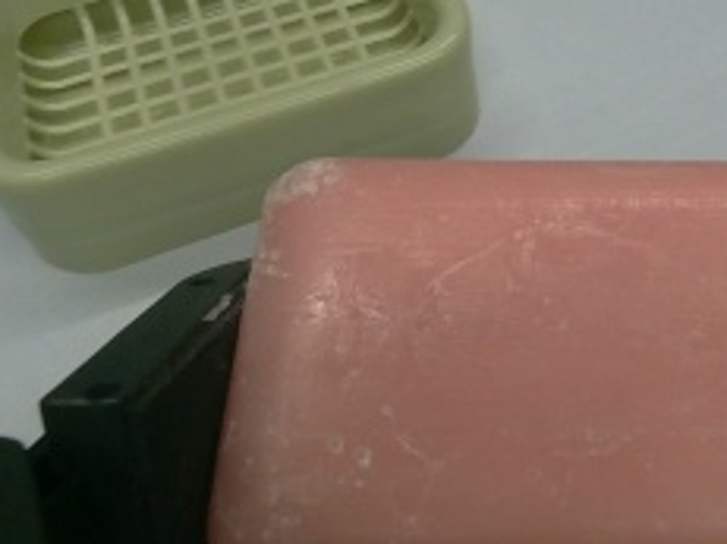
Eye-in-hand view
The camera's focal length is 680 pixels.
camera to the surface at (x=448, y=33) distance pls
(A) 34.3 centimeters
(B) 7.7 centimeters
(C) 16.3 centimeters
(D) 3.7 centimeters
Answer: (C)
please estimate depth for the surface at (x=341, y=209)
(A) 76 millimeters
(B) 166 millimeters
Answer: (A)
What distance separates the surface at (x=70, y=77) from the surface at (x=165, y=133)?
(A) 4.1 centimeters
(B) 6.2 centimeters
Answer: (B)
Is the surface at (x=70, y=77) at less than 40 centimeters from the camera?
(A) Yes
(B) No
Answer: (A)
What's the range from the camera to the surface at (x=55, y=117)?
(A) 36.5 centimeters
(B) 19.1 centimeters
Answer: (B)
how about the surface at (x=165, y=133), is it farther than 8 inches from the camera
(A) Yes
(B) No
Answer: (B)
